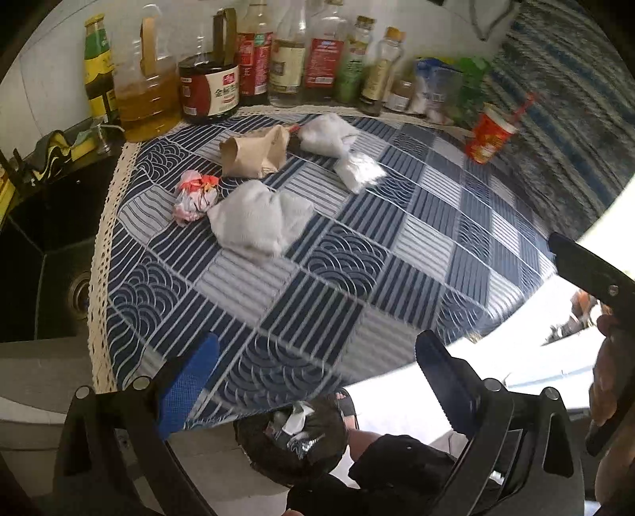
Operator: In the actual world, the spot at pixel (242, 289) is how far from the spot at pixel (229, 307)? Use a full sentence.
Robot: The vector from the spot at pixel (242, 289) to the spot at pixel (229, 307) has a length of 2 centimetres.
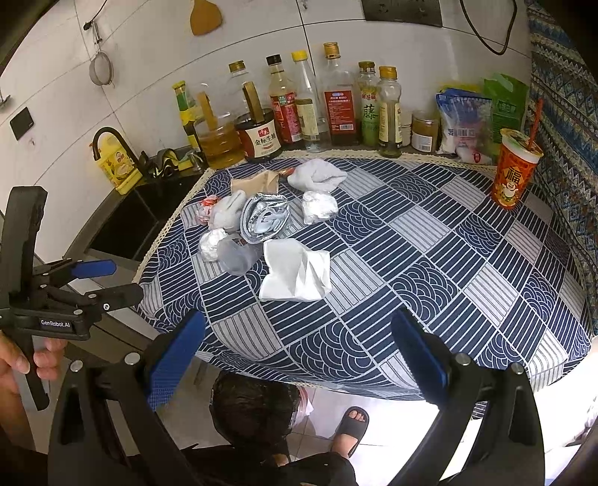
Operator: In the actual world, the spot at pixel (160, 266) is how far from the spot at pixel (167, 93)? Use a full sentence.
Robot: The vector from the spot at pixel (160, 266) to the spot at pixel (167, 93) has a length of 55 centimetres.
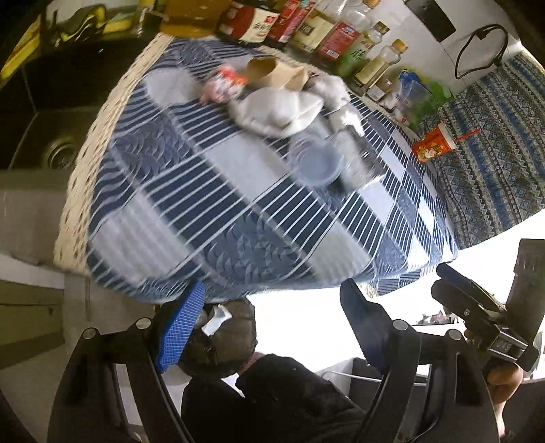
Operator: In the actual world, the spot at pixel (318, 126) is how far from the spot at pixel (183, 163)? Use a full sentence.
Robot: The vector from the spot at pixel (318, 126) to the spot at pixel (183, 163) has a length of 21 centimetres.
